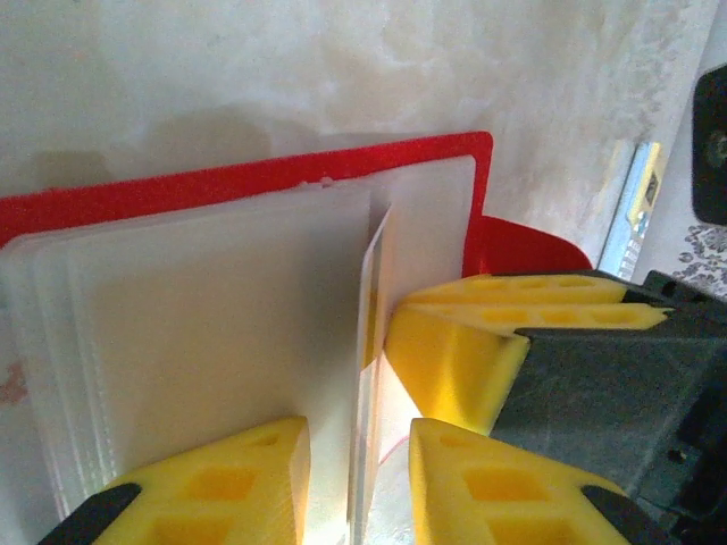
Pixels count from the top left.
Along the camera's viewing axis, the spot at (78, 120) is 6.0 centimeters out.
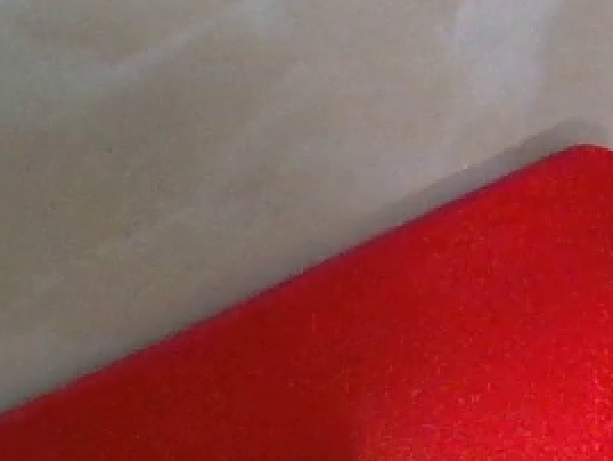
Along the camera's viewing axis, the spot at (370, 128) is 8.6 centimeters out.
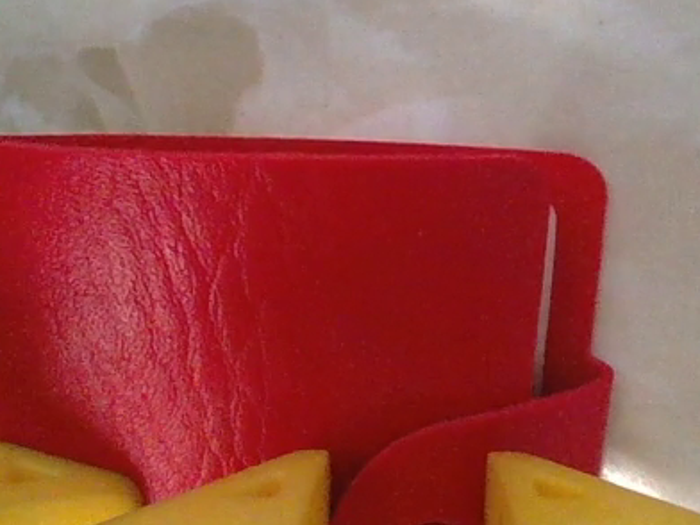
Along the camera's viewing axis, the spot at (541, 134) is 9.7 centimeters out.
